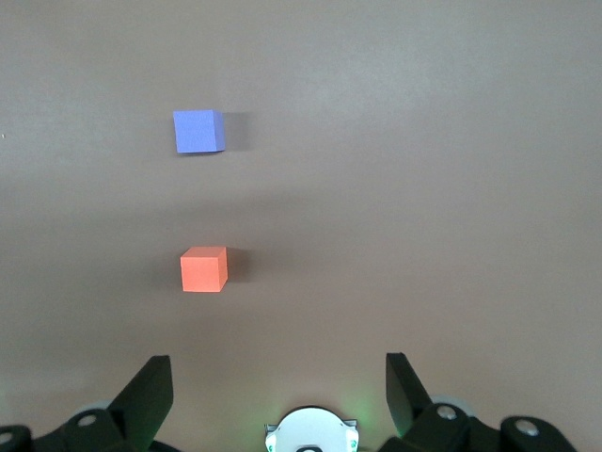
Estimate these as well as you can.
For the purple block seen at column 198, row 132 to come late in a sideways sweep across the picture, which side should the sweep start on, right or left?
Right.
If detections are sorted by top-left-origin y in ascending order, which comes first, the purple block seen at column 198, row 132 or the orange block seen at column 204, row 269?
The purple block.
